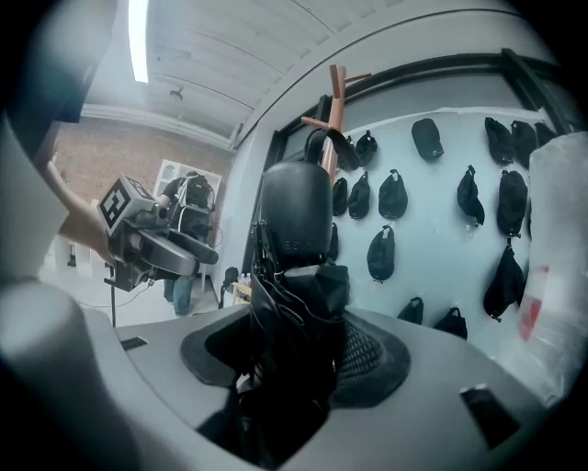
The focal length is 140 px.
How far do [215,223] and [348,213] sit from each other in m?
2.36

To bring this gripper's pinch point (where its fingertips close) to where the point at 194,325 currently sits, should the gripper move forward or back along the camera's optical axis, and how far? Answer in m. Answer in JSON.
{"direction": "back", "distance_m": 0.050}

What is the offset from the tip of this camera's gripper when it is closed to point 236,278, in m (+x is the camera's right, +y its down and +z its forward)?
(-0.671, 0.429, 1.399)

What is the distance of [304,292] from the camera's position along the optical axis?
2.77 inches

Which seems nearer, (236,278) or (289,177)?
(289,177)

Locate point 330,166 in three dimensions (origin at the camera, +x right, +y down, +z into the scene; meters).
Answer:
(0.074, -0.147, 0.271)

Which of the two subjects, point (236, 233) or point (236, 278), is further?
point (236, 233)

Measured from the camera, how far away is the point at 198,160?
206.5 centimetres

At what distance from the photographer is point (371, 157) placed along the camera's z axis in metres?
0.71

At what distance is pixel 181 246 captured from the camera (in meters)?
0.20

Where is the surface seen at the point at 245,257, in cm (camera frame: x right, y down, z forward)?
(-65.6, 27.3, 177.8)

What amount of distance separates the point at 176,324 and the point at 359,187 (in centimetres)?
87.5

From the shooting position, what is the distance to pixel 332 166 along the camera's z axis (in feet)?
0.89

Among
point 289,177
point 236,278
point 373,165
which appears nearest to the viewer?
point 289,177

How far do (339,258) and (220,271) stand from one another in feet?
5.15

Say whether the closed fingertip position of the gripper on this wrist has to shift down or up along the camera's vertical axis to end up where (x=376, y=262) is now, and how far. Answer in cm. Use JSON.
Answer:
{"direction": "down", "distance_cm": 7.4}

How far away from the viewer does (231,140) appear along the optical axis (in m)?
2.08

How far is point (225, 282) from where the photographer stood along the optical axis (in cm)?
148.5

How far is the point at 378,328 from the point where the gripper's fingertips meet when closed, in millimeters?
70

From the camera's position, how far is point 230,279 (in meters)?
1.48

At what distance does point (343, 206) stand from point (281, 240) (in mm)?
865

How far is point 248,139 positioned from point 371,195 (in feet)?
6.96

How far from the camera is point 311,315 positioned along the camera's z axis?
69 mm

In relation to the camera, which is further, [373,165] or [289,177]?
[373,165]

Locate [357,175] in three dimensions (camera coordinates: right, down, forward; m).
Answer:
(0.410, -0.402, 0.825)

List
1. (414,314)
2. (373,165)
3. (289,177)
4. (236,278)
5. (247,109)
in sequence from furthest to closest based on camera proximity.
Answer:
(247,109) → (236,278) → (373,165) → (414,314) → (289,177)
